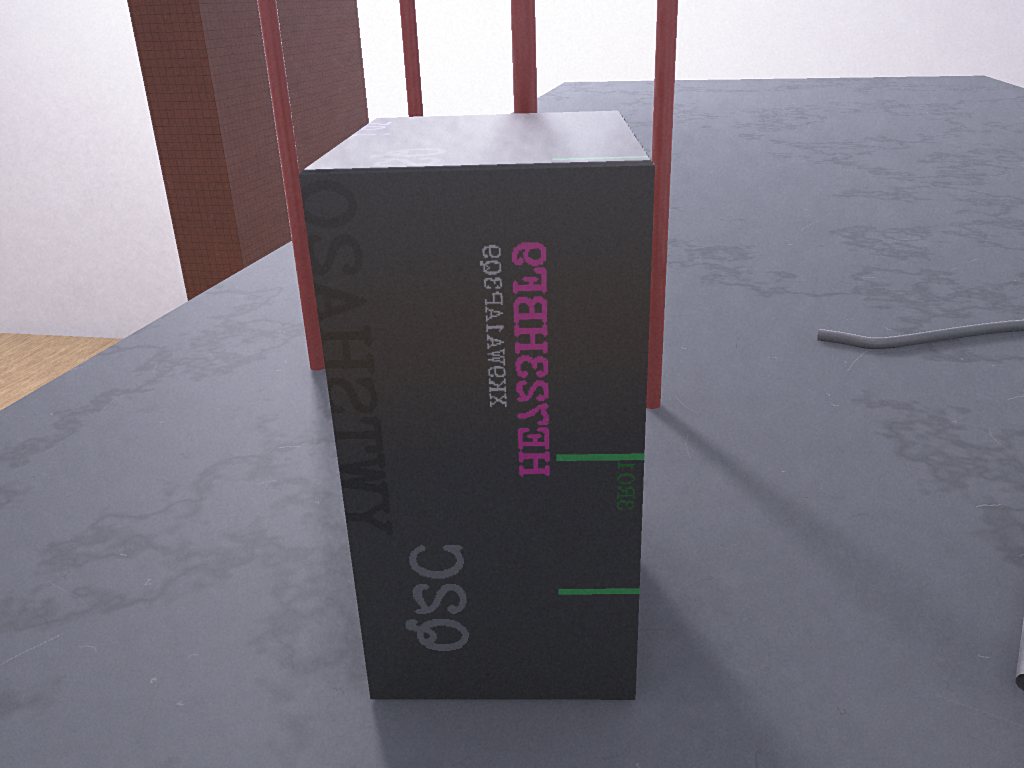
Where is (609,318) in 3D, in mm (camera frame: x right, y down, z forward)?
(19, -13, 162)

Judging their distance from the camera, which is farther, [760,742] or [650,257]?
[760,742]

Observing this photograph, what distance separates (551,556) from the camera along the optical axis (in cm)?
18.5

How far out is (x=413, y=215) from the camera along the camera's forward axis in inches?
6.09

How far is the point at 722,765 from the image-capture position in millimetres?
185

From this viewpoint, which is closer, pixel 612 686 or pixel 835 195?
pixel 612 686

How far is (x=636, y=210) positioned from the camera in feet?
0.502

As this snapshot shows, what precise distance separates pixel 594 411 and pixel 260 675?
0.115m

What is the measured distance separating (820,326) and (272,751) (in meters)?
0.331

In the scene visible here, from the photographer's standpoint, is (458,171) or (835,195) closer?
(458,171)

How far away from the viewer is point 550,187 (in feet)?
0.498

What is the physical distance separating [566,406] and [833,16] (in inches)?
95.88

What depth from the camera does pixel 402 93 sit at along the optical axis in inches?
100.17

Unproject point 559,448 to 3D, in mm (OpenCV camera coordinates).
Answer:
(10, 13, 174)

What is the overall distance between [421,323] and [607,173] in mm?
45

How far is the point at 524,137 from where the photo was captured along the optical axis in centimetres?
17.9

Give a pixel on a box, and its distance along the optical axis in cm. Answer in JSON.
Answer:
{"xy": [489, 396], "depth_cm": 16.9}

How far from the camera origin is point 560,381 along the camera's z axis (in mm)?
168
